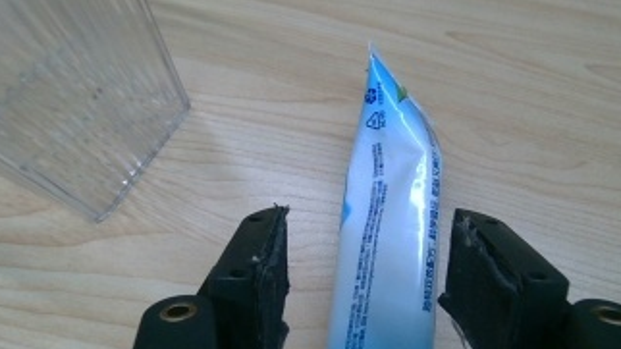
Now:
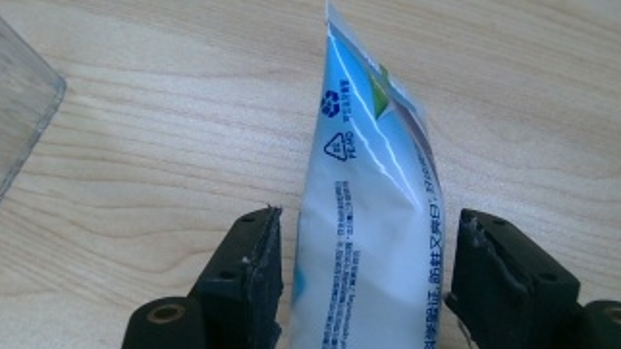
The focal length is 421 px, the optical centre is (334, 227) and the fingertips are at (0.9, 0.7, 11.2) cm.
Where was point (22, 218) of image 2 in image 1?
[153, 186]
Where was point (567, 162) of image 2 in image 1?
[538, 159]
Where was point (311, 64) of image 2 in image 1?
[355, 95]
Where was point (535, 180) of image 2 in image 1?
[514, 169]
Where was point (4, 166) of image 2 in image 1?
[145, 153]
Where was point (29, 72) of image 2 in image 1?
[168, 95]
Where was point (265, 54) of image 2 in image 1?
[324, 89]
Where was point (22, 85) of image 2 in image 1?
[162, 105]
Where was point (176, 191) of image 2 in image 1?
[260, 171]
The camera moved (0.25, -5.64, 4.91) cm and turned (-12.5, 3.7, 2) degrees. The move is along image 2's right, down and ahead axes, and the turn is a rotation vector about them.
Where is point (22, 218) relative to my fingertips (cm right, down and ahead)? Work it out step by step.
Match in image 1: (153, 186)
Lens distortion: small
Without the rotation = (153, 186) rotated by (12.5, -3.7, -2) degrees = (107, 94)
Disparity in y = 94 − 218 = -124 px
Pixels from centre = 94 − 227 = -133 px
Depth = (focal length × move down − pixels from centre × move ahead) ÷ disparity = (421 × (-5.64) − (-133) × 4.91) ÷ (-124) = (-2374.44 − (-653.03)) ÷ (-124) = -1721.41 ÷ (-124) = 13.9 cm
Right of the camera = (x − centre x) × depth ÷ focal length = (22 − 334) × 13.9 ÷ 421 = -10.3 cm
Down from the camera = (y − centre y) × depth ÷ focal length = (218 − 227) × 13.9 ÷ 421 = -0.3 cm
Offset = (right, down, depth) − fingertips = (-10.3, -0.3, 13.9) − (0.9, 0.7, 11.2) = (-11.2, -1.0, 2.7) cm
Between the fingers? no
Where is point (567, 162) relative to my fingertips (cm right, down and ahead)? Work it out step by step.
Match in image 1: (538, 159)
Lens distortion: small
Without the rotation = (538, 159) rotated by (12.5, -3.7, -2) degrees = (513, 56)
Disparity in y = 56 − 162 = -106 px
Pixels from centre = 56 − 227 = -171 px
Depth = (focal length × move down − pixels from centre × move ahead) ÷ disparity = (421 × (-5.64) − (-171) × 4.91) ÷ (-106) = (-2374.44 − (-839.61)) ÷ (-106) = -1534.83 ÷ (-106) = 14.5 cm
Right of the camera = (x − centre x) × depth ÷ focal length = (567 − 334) × 14.5 ÷ 421 = 8.0 cm
Down from the camera = (y − centre y) × depth ÷ focal length = (162 − 227) × 14.5 ÷ 421 = -2.2 cm
Offset = (right, down, depth) − fingertips = (8.0, -2.2, 14.5) − (0.9, 0.7, 11.2) = (7.1, -2.9, 3.3) cm
Between the fingers? no
